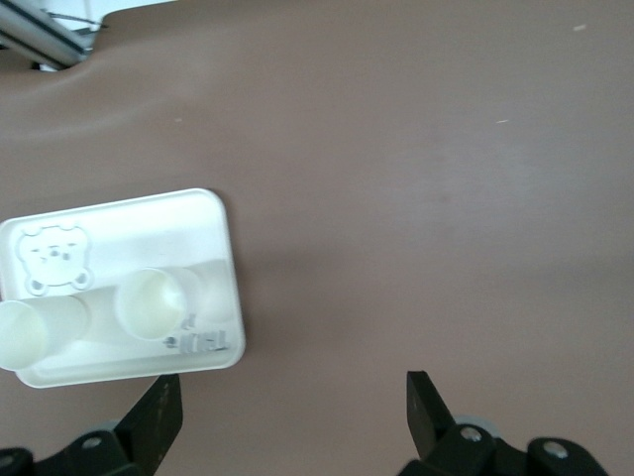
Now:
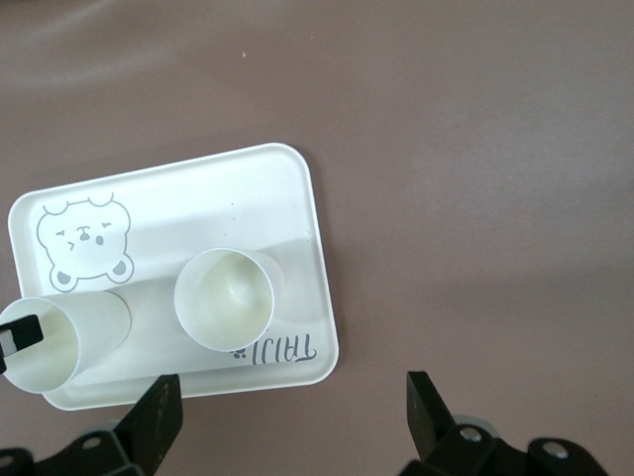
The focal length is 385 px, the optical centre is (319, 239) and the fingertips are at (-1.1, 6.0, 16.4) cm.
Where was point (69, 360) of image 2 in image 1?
[39, 347]
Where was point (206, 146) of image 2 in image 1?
[149, 186]
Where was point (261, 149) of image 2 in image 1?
[187, 192]
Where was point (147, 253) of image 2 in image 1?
[102, 267]
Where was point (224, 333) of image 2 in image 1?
[154, 330]
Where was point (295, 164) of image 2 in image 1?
[213, 204]
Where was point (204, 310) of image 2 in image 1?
[141, 313]
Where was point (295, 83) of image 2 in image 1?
[215, 142]
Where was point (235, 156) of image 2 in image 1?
[168, 196]
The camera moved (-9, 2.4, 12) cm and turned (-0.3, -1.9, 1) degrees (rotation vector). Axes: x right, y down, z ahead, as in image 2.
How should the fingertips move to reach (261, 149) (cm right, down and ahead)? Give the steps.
Same point in image 1: (187, 192)
Lens distortion: small
Corrected for the turn = (187, 192) rotated by (0.3, 1.9, -1) degrees = (200, 193)
Disparity in x = 200 − 261 = -61 px
Pixels from centre = 200 − 319 = -119 px
Depth = (focal length × move right − pixels from centre × move ahead) / disparity = (385 × (-9) − (-119) × 12) / (-61) = (-3465 − (-1428)) / (-61) = -2037 / (-61) = 33.4 cm
Right of the camera = (x − centre x) × depth / focal length = (261 − 319) × 33.4 / 385 = -5.0 cm
Down from the camera = (y − centre y) × depth / focal length = (149 − 239) × 33.4 / 385 = -7.8 cm
Offset = (right, down, depth) − fingertips = (-5.0, -7.8, 33.4) − (-1.1, 6.0, 16.4) = (-3.9, -13.8, 17.0) cm
Would the fingertips close on that exact spot? no
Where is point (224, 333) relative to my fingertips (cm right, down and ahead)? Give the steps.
Same point in image 1: (154, 330)
Lens distortion: small
Corrected for the turn = (154, 330) rotated by (0.3, 1.9, -1) degrees = (171, 329)
Disparity in x = 171 − 224 = -53 px
Pixels from centre = 171 − 319 = -148 px
Depth = (focal length × move right − pixels from centre × move ahead) / disparity = (385 × (-9) − (-148) × 12) / (-53) = (-3465 − (-1776)) / (-53) = -1689 / (-53) = 31.9 cm
Right of the camera = (x − centre x) × depth / focal length = (224 − 319) × 31.9 / 385 = -7.9 cm
Down from the camera = (y − centre y) × depth / focal length = (333 − 239) × 31.9 / 385 = 7.8 cm
Offset = (right, down, depth) − fingertips = (-7.9, 7.8, 31.9) − (-1.1, 6.0, 16.4) = (-6.8, 1.8, 15.5) cm
Would the fingertips close on that exact spot? no
